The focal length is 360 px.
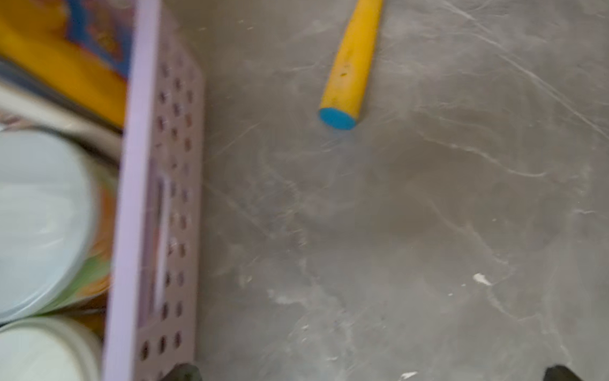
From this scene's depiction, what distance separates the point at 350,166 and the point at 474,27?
13.5 cm

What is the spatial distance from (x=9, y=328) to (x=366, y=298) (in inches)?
6.77

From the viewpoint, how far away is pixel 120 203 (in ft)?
0.561

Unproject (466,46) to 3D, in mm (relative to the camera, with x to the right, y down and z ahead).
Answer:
(118, -98, 245)

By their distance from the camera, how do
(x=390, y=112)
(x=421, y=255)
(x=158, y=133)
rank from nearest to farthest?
(x=158, y=133) → (x=421, y=255) → (x=390, y=112)

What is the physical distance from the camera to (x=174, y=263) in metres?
0.207

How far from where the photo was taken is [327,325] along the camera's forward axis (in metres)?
0.222

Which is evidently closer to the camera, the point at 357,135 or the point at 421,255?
the point at 421,255

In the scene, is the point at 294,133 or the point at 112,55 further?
the point at 294,133

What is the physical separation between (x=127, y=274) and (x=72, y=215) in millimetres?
32

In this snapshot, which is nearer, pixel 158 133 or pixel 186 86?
pixel 158 133

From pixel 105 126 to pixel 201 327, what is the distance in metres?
0.118

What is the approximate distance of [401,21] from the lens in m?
0.258

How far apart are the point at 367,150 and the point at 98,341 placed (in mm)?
171

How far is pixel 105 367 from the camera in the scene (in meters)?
0.167

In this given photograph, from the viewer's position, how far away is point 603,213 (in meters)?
0.205

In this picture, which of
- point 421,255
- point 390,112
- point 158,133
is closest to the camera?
point 158,133

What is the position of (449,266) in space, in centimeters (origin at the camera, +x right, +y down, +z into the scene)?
(9.2, 4.5, 21.7)

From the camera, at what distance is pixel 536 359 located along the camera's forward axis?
0.197 meters

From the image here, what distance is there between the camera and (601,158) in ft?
0.695

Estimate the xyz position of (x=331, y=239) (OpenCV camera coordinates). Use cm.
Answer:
(1.9, 2.9, 23.3)

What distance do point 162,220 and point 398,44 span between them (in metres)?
0.189

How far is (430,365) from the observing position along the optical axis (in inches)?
8.17
